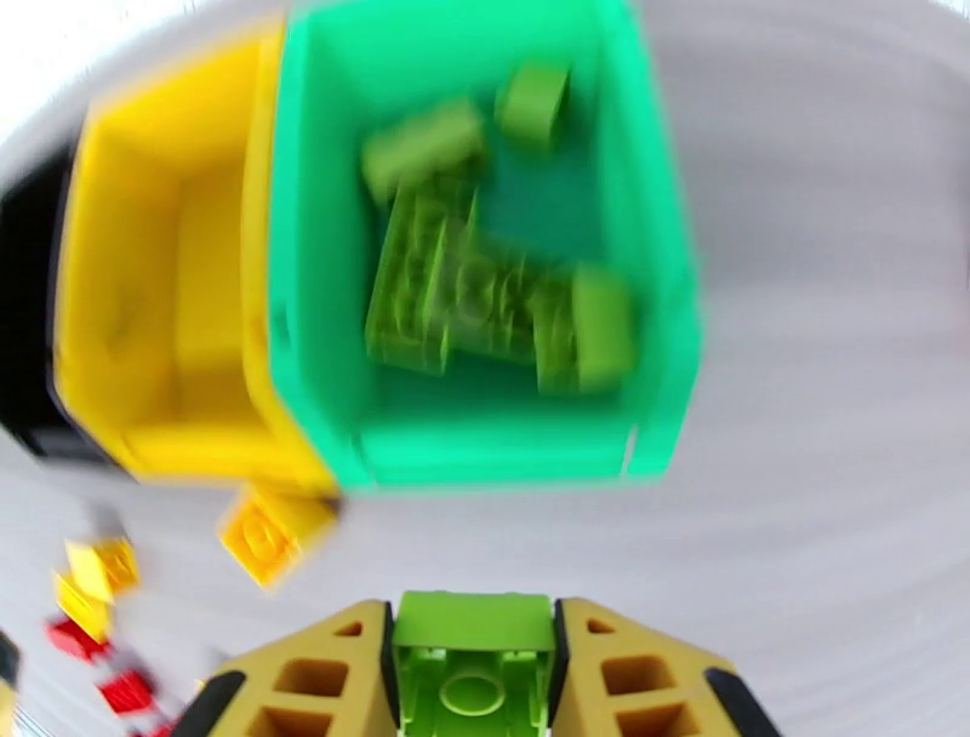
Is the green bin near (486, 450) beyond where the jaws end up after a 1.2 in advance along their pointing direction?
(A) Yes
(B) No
A
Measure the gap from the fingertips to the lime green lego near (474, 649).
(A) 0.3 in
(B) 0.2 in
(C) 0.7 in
C
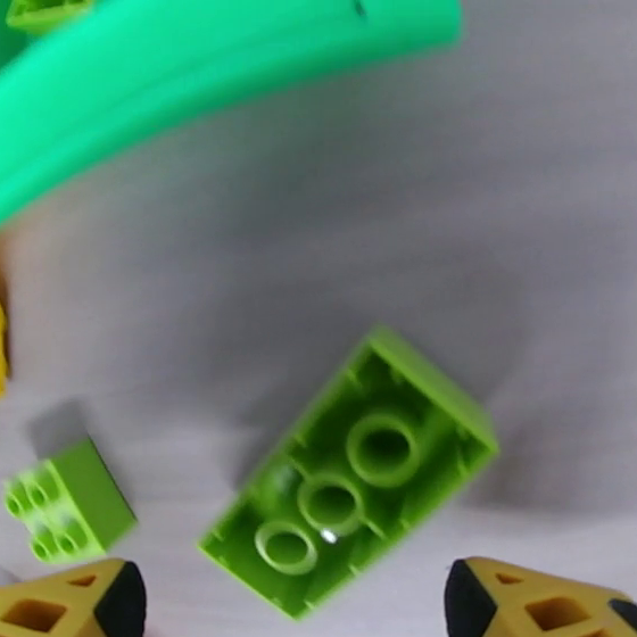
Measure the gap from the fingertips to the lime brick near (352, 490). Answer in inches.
0.9 in.
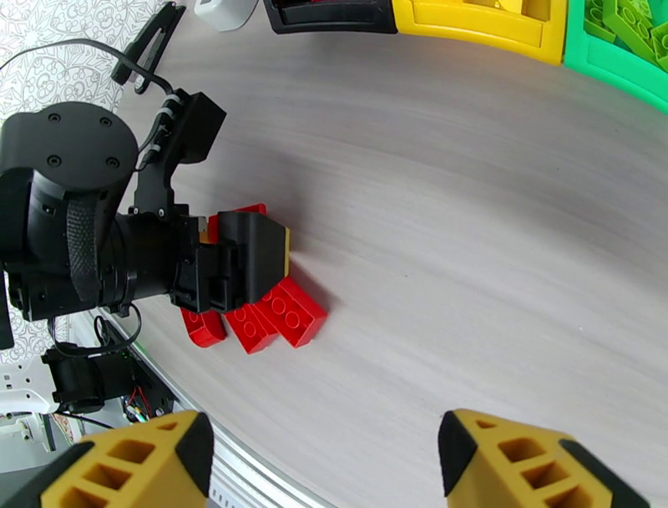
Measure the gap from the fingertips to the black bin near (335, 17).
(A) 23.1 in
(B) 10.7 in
B
